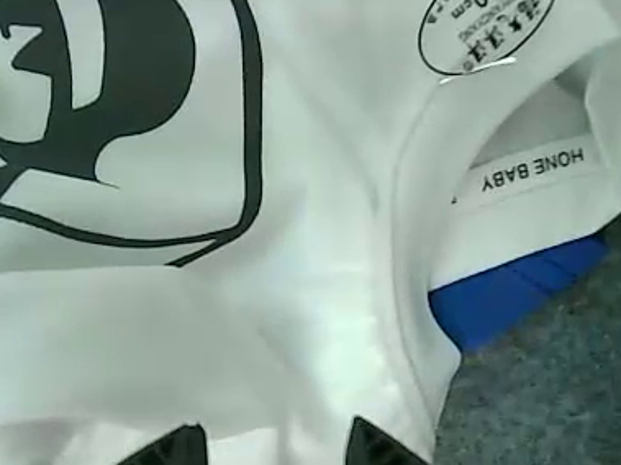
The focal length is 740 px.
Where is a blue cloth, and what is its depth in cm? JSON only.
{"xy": [516, 292], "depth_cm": 19.6}
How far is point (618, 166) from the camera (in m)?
0.18
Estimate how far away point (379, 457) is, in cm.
12.0
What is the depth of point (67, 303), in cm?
13.4
